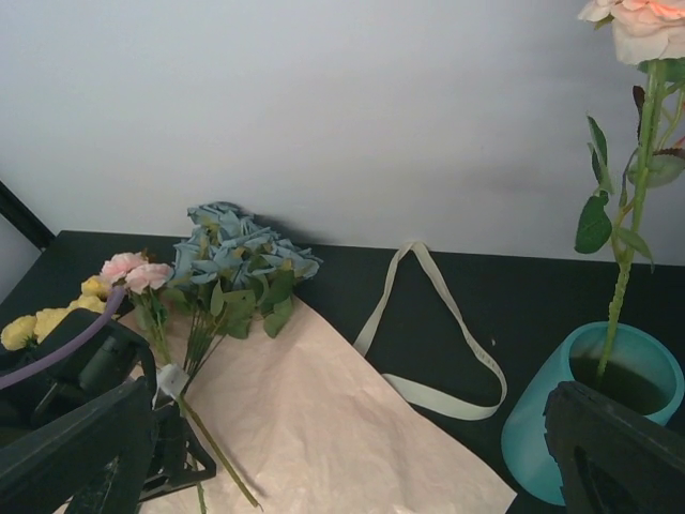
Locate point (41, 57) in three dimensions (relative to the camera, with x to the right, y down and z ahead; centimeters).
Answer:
(-36.2, -24.5, 50.5)

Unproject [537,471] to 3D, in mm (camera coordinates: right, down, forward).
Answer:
(177, 189, 367)

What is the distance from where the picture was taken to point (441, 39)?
1.280 ft

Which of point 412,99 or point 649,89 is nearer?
point 649,89

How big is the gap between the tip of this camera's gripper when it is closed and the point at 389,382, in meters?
0.428

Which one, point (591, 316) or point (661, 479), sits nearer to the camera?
point (661, 479)

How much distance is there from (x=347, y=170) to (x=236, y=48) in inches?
7.49

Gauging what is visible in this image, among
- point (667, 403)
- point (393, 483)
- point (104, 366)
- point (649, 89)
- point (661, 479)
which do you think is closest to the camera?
point (661, 479)

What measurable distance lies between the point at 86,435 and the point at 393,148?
18.46 inches

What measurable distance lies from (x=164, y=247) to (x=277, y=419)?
390 millimetres

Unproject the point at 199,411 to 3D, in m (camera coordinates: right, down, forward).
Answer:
(-0.173, 0.191, 0.520)

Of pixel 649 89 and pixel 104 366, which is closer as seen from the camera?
pixel 649 89

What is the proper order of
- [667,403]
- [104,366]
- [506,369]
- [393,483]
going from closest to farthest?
[667,403], [104,366], [393,483], [506,369]

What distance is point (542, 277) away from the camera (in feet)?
1.845

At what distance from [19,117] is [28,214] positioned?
259mm

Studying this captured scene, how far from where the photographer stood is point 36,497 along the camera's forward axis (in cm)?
6.1

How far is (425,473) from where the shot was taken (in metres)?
0.427

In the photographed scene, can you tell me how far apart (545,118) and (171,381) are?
1.594 ft

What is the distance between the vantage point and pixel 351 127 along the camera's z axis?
19.20 inches

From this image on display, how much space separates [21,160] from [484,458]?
2.601ft

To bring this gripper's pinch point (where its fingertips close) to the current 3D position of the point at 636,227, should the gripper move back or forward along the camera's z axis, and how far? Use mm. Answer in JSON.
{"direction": "forward", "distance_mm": 150}

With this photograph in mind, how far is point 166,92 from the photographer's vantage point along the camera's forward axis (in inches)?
19.90

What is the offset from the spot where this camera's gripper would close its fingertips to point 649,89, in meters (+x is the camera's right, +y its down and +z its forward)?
(0.160, -0.122, 0.122)

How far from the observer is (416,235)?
0.604 m

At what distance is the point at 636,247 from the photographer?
240mm

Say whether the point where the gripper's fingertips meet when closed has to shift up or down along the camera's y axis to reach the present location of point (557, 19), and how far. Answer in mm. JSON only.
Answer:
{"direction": "up", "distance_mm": 239}

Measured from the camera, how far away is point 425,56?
40.6 centimetres
